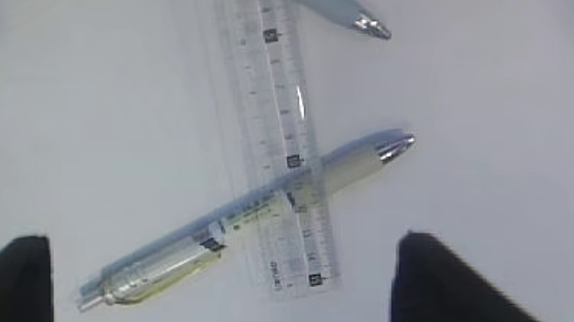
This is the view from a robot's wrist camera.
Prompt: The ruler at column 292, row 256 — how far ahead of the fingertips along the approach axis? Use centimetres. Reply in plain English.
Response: The axial distance from the jaws to the ruler at column 292, row 256 is 16.0 centimetres.

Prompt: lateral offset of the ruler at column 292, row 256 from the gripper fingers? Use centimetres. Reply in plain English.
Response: The arm's lateral step to align the jaws with the ruler at column 292, row 256 is 3.0 centimetres to the right.

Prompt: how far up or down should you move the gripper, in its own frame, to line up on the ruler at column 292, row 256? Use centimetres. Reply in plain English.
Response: The TCP, moving up or down in the gripper's own frame to center on the ruler at column 292, row 256, needs to go 10.0 centimetres down.

